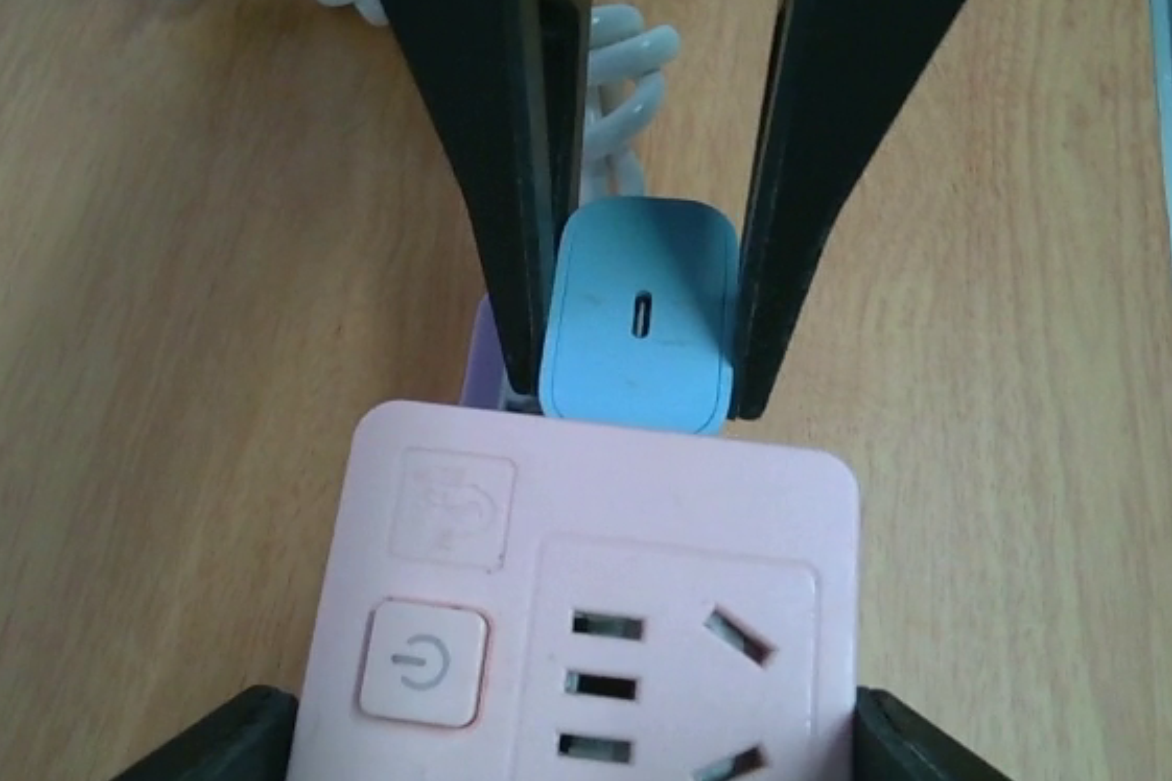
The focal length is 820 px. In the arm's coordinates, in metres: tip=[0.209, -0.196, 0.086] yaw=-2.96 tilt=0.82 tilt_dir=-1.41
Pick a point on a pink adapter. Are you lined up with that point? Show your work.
Pink adapter: at (575, 731)
Where the gripper would land, going straight down: (567, 734)
Error right in the picture ≈ 0.001 m
Error up in the picture ≈ 0.000 m
Picture right, in the arm's axes = (cos(yaw), sin(yaw)) = (cos(-2.96), sin(-2.96)) = (-0.984, -0.181)
Picture up, in the arm's axes = (-sin(yaw), cos(yaw)) = (0.181, -0.984)
Move = error right × picture right + error up × picture up = 0.001 × (-0.984, -0.181) + 0.000 × (0.181, -0.984) = (-0.001, 0.000) m
Goal = tip + move = (0.209, -0.196) + (-0.001, 0.000) = (0.208, -0.196) m
Distance to move = √((-0.001)² + 0.000²) = 0.001 m
Lined up (within 0.02 m)? 0.001 < 0.02, so yes
